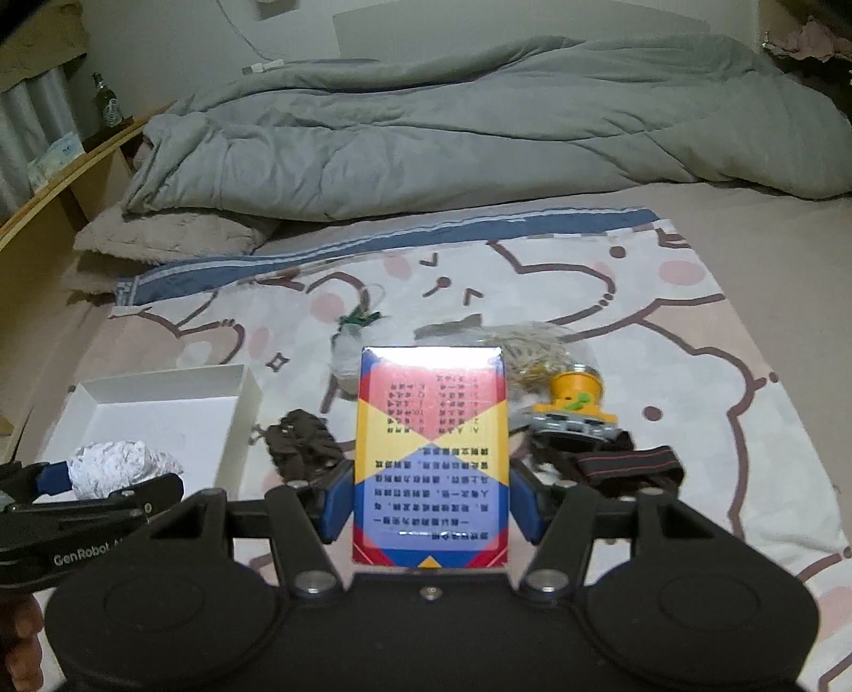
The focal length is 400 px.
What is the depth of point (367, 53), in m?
0.847
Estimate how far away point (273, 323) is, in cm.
50.1
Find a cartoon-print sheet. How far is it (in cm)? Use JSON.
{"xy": [687, 378], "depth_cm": 35.3}
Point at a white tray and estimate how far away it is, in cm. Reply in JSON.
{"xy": [196, 414], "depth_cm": 42.0}
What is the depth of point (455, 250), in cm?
50.8
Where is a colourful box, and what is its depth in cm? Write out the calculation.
Pixel: (433, 426)
Opposite edges: (355, 455), (507, 458)
Span in pixels = √((507 - 355)² + (458 - 455)²) = 152 px
Actual span ≈ 5.3 cm
Distance = focal length · actual span / span in pixels = 400 · 5.3 / 152 = 13.9 cm
